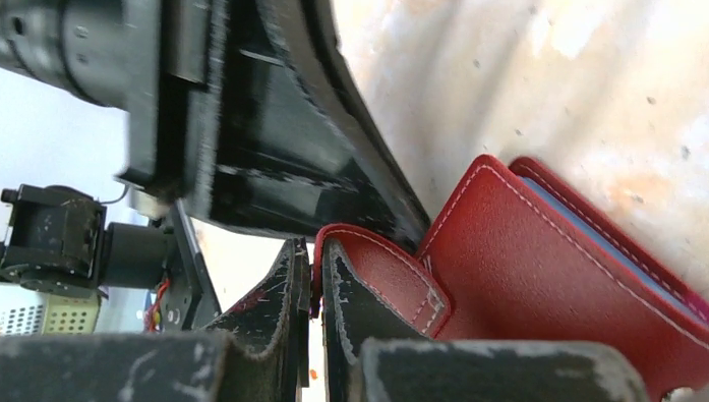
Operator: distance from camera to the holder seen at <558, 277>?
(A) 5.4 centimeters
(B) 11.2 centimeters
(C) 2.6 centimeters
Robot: (B) 11.2 centimeters
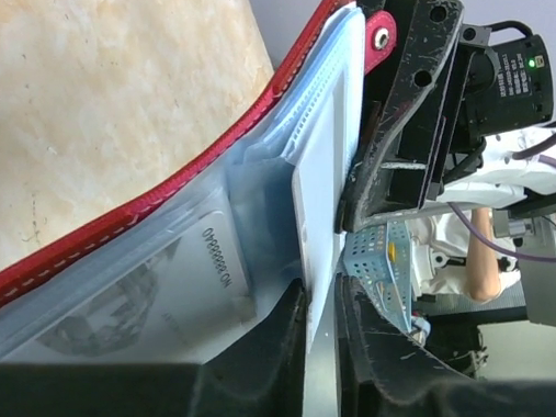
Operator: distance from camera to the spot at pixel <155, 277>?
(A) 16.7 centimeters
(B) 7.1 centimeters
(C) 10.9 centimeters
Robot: (C) 10.9 centimeters
